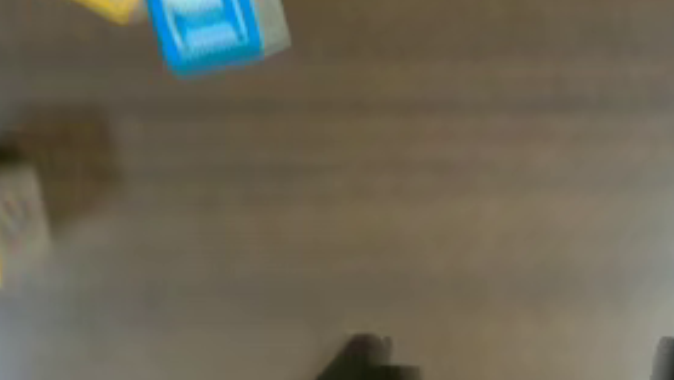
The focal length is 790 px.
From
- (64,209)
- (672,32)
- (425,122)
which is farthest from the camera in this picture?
(64,209)

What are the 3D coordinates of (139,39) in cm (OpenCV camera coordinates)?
(-6.5, -5.1, 27.7)

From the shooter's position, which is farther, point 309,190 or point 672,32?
point 309,190

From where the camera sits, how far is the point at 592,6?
24.3 cm

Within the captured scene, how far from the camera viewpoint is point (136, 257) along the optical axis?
0.993 ft

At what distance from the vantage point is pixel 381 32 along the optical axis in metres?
0.260

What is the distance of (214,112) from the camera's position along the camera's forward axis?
0.919ft

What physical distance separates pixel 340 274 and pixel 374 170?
41 millimetres

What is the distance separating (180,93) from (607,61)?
14.5cm

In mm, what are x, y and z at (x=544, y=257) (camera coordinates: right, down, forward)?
(73, 24, 273)

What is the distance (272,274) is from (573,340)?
11.0cm

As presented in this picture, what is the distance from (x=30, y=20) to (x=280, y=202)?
0.103m

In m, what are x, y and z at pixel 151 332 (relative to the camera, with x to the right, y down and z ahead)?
(-0.064, 0.051, 0.311)

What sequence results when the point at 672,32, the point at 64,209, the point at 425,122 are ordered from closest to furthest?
the point at 672,32 < the point at 425,122 < the point at 64,209

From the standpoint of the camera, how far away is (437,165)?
0.887 feet

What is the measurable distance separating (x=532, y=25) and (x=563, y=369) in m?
0.126

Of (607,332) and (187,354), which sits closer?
(607,332)

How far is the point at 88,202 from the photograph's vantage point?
0.982 ft

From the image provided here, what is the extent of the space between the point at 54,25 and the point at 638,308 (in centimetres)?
22.4

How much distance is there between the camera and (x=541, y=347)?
28.4cm

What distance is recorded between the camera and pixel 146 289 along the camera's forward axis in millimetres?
306

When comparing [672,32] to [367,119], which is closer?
[672,32]

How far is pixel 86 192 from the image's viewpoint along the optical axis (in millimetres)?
298
